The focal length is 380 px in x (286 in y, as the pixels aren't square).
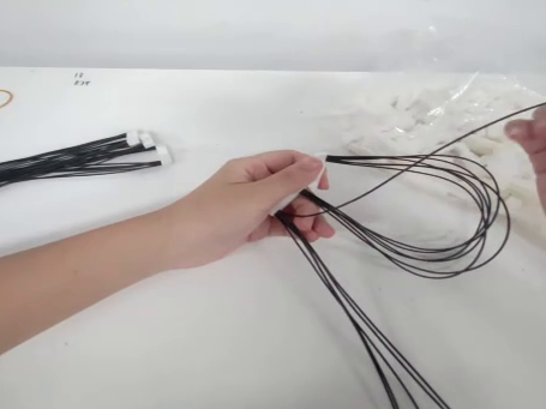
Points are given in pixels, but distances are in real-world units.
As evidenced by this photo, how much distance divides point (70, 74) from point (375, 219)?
1.169ft

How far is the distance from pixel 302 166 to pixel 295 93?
0.535 ft

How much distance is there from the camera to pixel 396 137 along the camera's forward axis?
1.070ft

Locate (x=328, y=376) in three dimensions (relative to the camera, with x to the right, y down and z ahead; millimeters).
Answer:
(28, 118, 245)

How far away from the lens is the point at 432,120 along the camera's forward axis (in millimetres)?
351

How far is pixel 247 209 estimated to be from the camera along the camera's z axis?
23.0 centimetres

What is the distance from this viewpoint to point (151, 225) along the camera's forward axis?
22.1 cm

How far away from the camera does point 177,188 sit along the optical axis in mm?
298

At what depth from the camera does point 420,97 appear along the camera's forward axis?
0.36 m

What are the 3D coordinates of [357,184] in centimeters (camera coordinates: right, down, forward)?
(6.7, -2.3, 31.3)

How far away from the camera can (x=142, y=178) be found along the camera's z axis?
29.8 cm

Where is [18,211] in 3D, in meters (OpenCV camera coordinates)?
(-0.188, 0.007, 0.277)

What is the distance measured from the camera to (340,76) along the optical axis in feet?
1.24

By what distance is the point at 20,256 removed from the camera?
0.21m
